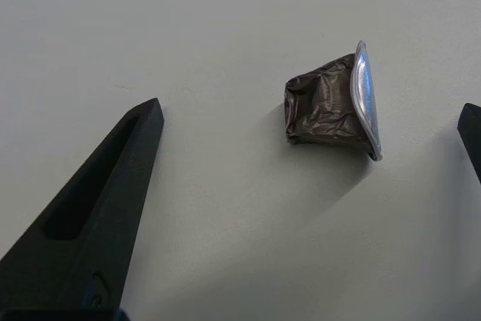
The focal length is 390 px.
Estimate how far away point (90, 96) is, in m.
0.13
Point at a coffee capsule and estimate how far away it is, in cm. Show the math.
Pixel: (332, 104)
Edge pixels: (284, 112), (374, 100)
Span in the image = √((374 - 284)² + (112 - 100)²) = 91 px
Real span ≈ 2.7 cm
Depth = focal length · real span / span in the image = 390 · 2.7 / 91 = 11.6 cm
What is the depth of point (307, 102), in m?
0.12
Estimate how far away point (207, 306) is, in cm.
11.2
